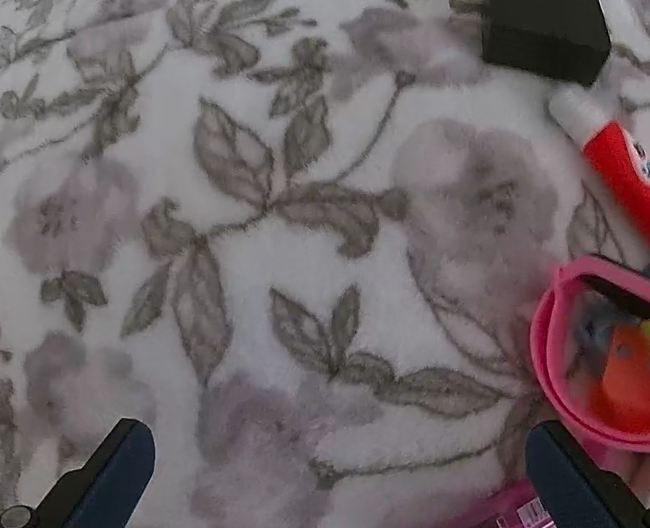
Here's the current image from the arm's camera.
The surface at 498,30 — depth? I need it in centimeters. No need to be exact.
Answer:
15
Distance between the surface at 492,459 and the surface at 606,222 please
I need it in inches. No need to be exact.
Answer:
4
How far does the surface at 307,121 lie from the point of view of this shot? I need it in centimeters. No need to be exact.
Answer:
17
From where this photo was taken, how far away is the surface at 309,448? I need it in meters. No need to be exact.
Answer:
0.13
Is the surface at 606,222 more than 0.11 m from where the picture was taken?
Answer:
yes
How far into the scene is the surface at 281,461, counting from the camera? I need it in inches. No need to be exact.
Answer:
5
